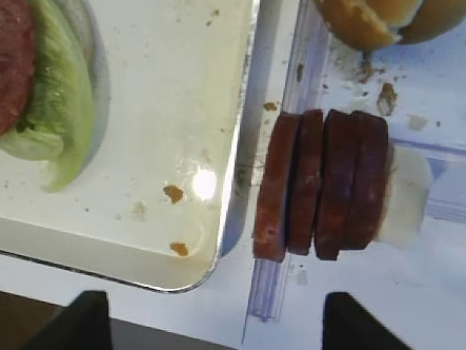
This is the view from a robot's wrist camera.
- the lettuce vertical alignment error from the gripper's centerline, hand camera: up by 6 millimetres
- gripper tip distance to the tray @ <174, 52>: 177 millimetres
- the lettuce left-right relation to gripper: left
- jaw tips to the lettuce forward along the approach axis: 158 millimetres
